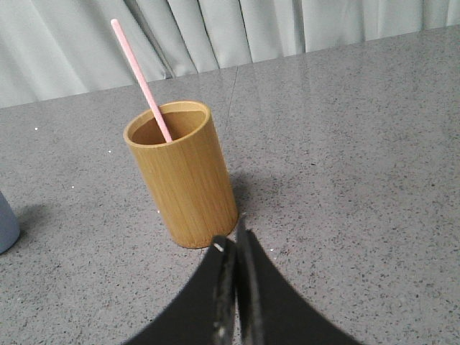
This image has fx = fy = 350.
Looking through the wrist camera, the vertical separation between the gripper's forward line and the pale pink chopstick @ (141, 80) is 1.1 inches up.
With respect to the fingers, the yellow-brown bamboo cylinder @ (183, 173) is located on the left.
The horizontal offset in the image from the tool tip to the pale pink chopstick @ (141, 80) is 3.4 inches to the left.
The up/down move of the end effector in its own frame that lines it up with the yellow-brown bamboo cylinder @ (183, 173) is 1.8 inches down.
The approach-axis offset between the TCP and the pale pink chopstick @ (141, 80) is 9.6 inches.
